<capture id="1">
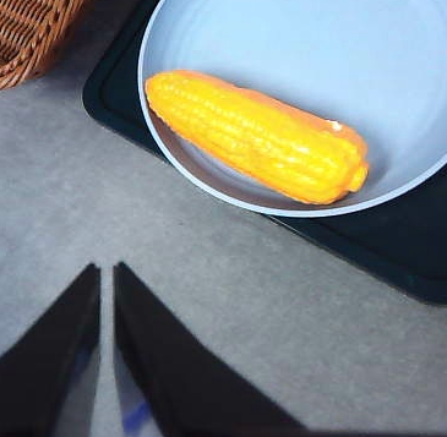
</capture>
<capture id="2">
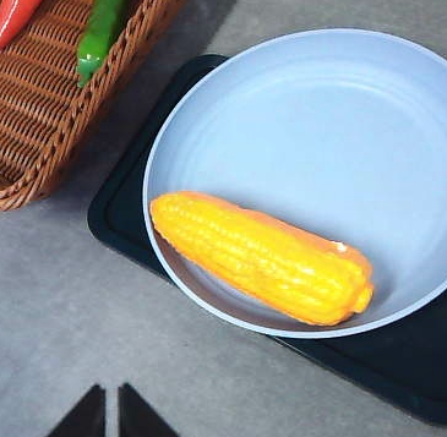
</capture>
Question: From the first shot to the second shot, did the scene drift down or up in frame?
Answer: down

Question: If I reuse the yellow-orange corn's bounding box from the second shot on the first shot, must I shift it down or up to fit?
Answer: up

